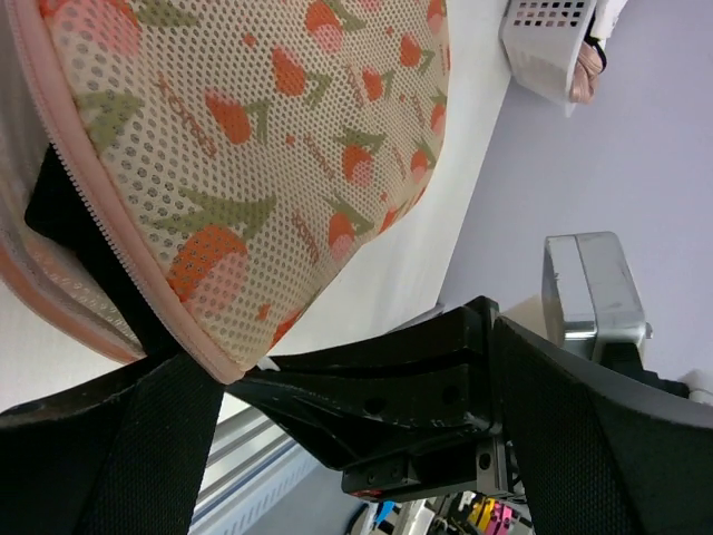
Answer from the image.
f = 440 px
In camera coordinates, the bag seen at (256, 145) has a depth of 12.7 cm.
Measured from the camera, the point at (566, 206) is 75.8 cm away.
Seen from the camera, the point at (16, 401) lies at a depth of 16.9 cm.
The point at (302, 367) has a depth from the camera of 19.8 cm.
In camera coordinates, the point at (536, 433) has a depth of 10.6 cm.
